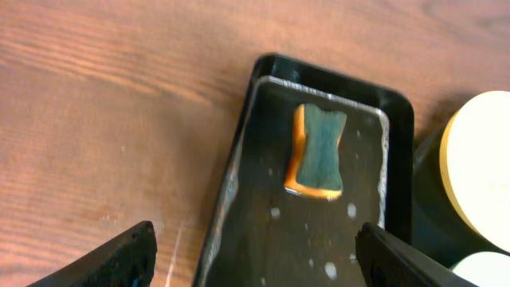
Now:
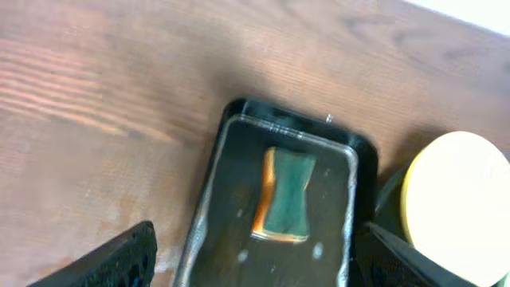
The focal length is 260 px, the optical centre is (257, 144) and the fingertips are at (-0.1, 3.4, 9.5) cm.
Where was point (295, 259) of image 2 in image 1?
[329, 215]
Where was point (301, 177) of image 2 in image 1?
[333, 131]
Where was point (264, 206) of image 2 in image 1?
[296, 160]
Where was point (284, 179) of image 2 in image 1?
[315, 133]
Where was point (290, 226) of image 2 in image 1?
[323, 180]
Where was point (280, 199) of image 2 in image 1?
[312, 153]
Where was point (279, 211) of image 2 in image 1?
[311, 165]
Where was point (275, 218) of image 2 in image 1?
[307, 171]
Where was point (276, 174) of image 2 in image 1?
[307, 128]
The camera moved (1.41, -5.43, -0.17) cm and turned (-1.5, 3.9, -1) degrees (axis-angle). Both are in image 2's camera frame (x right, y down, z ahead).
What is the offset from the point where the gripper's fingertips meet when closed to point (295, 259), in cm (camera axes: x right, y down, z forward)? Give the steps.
In image 1: (329, 215)
Lens distortion: small
With the camera's turn undone = (329, 215) rotated by (1.5, -3.9, 1) degrees = (309, 208)
Parallax in y = 208 − 259 = -51 px
Pixels from centre = 208 − 144 = 64 px
Depth = (focal length × move down − pixels from centre × move ahead) / parallax = (260 × (-5.43) − 64 × (-0.17)) / (-51) = (-1411.8 − (-10.88)) / (-51) = -1400.92 / (-51) = 27.5 cm
Right of the camera = (x − centre x) × depth / focal length = (295 − 257) × 27.5 / 260 = 4.0 cm
Down from the camera = (y − centre y) × depth / focal length = (259 − 144) × 27.5 / 260 = 12.2 cm
From the fingertips = (right, down, depth) − fingertips = (4.0, 12.2, 27.5) − (-0.1, 3.4, 9.5) = (4.1, 8.8, 18.0) cm
Between the fingers? no
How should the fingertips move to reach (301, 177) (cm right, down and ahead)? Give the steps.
In image 1: (333, 131)
Lens distortion: small
With the camera's turn undone = (333, 131) rotated by (1.5, -3.9, 1) degrees = (315, 126)
Parallax in y = 126 − 177 = -51 px
Pixels from centre = 126 − 144 = -18 px
Depth = (focal length × move down − pixels from centre × move ahead) / parallax = (260 × (-5.43) − (-18) × (-0.17)) / (-51) = (-1411.8 − 3.06) / (-51) = -1414.86 / (-51) = 27.7 cm
Right of the camera = (x − centre x) × depth / focal length = (301 − 257) × 27.7 / 260 = 4.7 cm
Down from the camera = (y − centre y) × depth / focal length = (177 − 144) × 27.7 / 260 = 3.5 cm
From the fingertips = (right, down, depth) − fingertips = (4.7, 3.5, 27.7) − (-0.1, 3.4, 9.5) = (4.8, 0.1, 18.2) cm
Between the fingers? no
